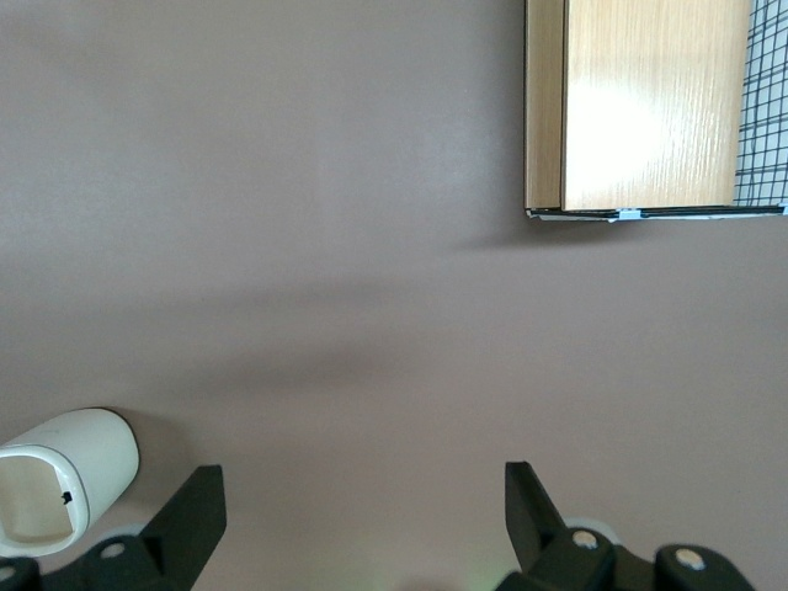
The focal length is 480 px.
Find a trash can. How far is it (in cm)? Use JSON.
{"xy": [64, 470], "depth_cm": 51.6}
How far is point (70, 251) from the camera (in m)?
0.610
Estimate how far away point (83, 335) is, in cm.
62.9
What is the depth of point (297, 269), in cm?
60.9
